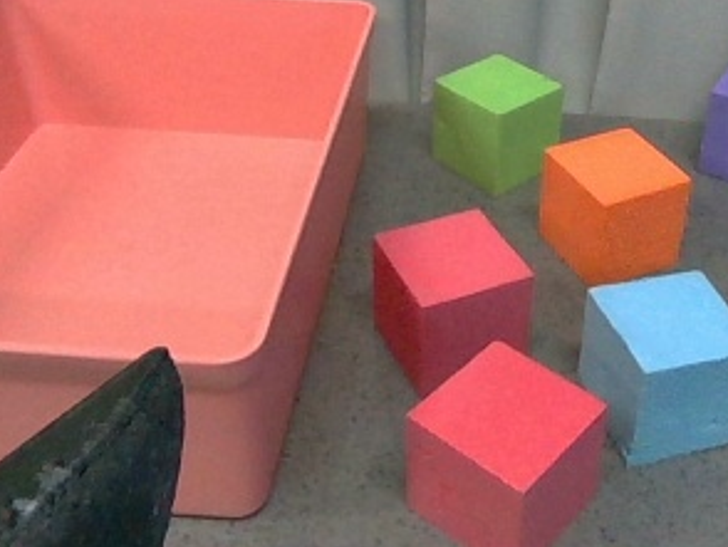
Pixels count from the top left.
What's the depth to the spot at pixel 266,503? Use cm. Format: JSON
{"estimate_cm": 43.9}

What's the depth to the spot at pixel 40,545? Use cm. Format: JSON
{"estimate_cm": 7.7}

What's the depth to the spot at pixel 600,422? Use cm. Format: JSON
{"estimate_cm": 39.8}

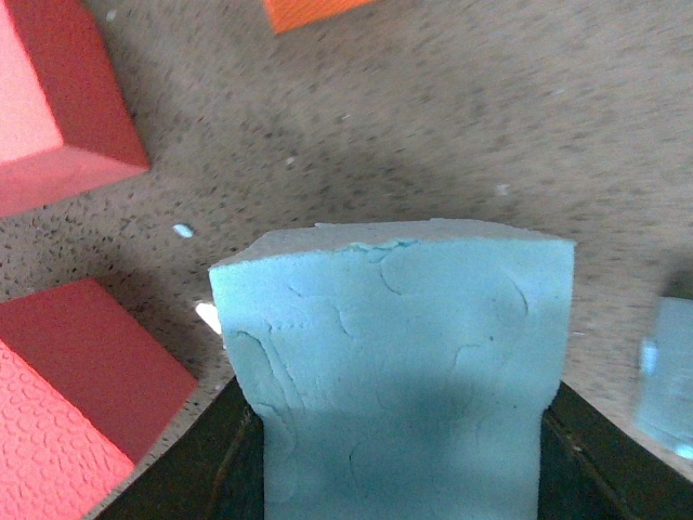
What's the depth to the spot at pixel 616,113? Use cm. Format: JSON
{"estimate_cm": 17.2}

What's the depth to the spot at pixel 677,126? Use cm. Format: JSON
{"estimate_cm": 17.4}

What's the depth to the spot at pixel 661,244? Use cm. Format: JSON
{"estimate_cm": 17.8}

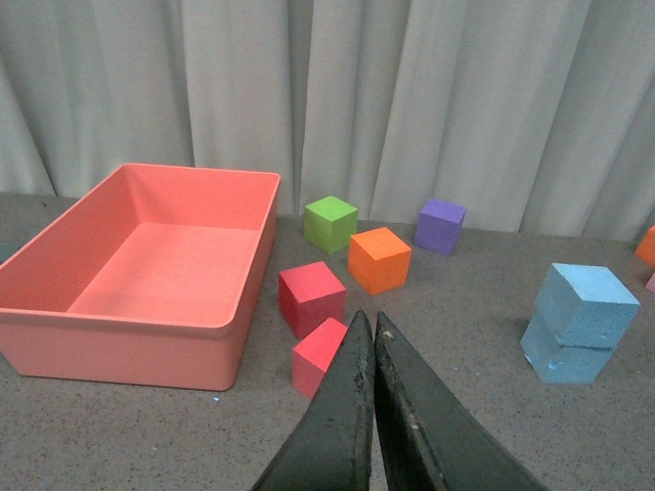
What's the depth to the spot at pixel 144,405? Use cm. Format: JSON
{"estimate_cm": 38.9}

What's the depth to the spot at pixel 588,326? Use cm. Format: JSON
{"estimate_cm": 38.8}

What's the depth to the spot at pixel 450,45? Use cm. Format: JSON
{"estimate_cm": 55.9}

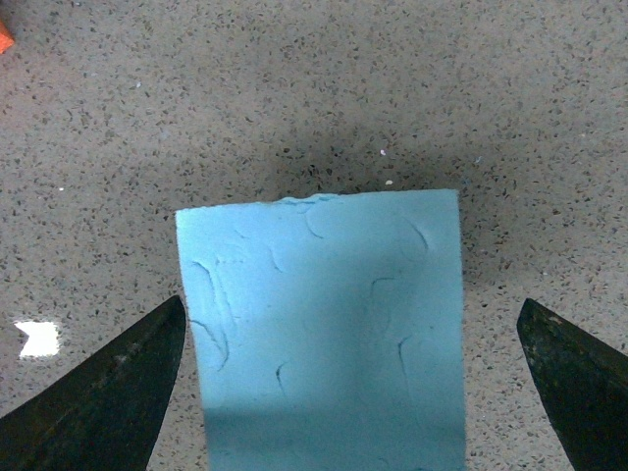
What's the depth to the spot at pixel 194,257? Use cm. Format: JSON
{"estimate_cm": 8.2}

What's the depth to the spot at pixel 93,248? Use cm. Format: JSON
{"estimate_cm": 19.6}

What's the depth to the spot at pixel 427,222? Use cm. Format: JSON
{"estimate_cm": 8.2}

